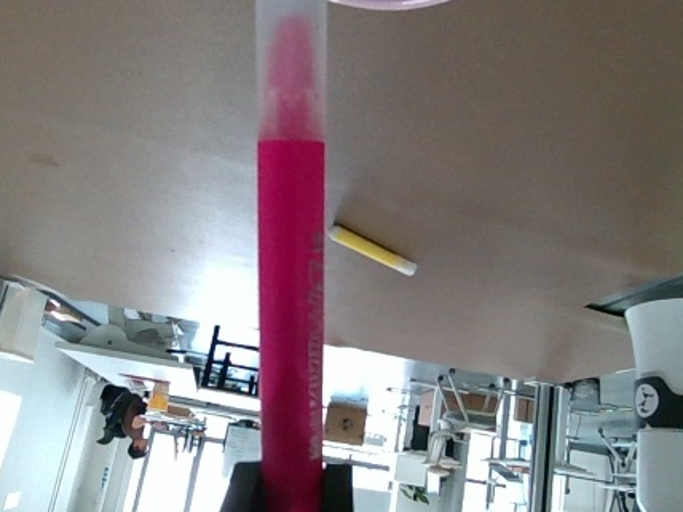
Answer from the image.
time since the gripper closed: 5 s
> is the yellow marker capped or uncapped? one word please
capped
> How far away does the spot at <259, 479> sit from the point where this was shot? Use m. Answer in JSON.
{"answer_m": 0.148}
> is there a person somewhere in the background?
yes, there's someone with dark hair back there.
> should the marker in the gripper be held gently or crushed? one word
gently
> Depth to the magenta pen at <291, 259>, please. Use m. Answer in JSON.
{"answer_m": 0.131}
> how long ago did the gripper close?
it closed 5 seconds ago.
